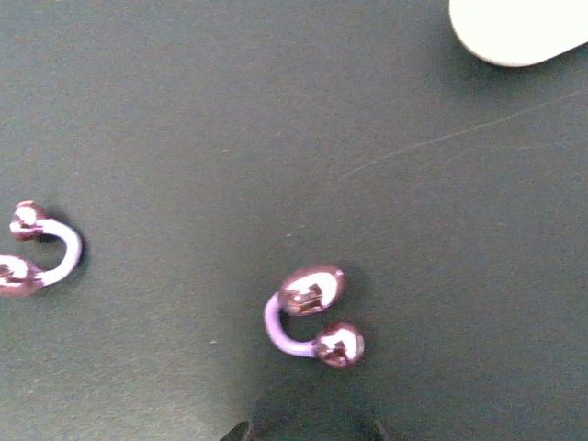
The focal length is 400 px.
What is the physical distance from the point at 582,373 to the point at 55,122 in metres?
0.18

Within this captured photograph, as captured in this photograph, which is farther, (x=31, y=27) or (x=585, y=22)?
(x=31, y=27)

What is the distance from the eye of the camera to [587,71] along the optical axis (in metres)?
0.12

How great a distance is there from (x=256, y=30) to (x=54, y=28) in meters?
0.08

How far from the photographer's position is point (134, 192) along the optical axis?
132 mm

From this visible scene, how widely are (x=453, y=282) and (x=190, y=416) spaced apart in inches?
3.41

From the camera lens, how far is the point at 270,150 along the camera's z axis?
130 mm

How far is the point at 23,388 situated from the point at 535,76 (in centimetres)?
18.9

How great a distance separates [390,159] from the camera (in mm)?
125

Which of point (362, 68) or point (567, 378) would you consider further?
point (362, 68)

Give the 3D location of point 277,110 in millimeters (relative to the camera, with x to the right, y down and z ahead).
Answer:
(-6, -36, 132)

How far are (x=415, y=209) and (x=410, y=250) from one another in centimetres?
1.3

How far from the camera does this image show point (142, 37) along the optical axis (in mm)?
143

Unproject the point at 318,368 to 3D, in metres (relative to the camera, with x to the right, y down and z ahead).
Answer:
(0.007, 0.043, 0.115)

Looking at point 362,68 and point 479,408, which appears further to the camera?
point 362,68

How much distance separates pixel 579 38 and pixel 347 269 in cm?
9.8

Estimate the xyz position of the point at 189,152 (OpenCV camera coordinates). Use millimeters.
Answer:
(-34, -22, 132)

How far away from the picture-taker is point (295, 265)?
0.12 meters

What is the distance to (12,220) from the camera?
0.13m

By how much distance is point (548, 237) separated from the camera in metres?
0.12

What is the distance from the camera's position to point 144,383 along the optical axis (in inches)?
4.69
